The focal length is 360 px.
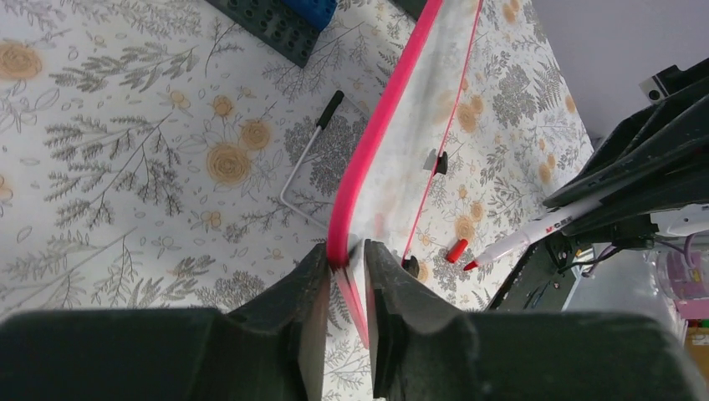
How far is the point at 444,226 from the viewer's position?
1.573 ft

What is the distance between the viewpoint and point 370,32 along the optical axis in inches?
17.95

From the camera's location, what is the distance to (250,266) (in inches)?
12.84

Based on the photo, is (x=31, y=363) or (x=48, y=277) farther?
(x=48, y=277)

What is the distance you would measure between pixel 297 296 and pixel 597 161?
0.621ft

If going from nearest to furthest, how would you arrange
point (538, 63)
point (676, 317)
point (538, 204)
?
point (538, 204), point (538, 63), point (676, 317)

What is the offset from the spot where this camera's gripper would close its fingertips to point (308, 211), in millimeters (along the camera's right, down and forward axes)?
(-47, -11, 218)

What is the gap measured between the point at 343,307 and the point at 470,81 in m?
0.405

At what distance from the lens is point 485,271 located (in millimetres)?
514

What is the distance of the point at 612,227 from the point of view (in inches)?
23.25

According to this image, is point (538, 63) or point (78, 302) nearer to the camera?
point (78, 302)

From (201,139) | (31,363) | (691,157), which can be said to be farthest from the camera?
(201,139)

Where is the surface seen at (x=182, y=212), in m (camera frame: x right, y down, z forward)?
(-0.146, 0.007, 0.301)

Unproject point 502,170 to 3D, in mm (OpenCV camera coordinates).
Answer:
(236, -54, 577)

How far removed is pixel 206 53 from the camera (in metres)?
0.332

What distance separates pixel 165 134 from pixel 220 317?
31.4 cm

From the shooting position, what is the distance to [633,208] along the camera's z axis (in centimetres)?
16.6

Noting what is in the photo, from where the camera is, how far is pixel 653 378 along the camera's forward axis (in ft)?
0.099

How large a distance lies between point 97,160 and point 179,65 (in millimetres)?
109

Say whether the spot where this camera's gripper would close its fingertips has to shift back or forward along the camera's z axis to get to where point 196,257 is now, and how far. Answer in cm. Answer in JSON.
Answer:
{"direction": "forward", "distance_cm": 15.3}

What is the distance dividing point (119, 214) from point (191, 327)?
295 millimetres

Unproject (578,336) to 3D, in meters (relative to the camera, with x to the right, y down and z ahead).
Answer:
(0.020, 0.012, 0.032)

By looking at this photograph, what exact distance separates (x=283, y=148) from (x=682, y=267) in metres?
1.008

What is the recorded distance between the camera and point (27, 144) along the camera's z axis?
0.250 m

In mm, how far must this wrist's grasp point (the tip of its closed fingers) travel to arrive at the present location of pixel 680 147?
149

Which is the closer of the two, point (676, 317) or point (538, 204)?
point (538, 204)

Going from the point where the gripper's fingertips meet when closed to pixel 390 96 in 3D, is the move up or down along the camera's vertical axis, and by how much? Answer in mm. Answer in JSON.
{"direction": "up", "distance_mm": 59}
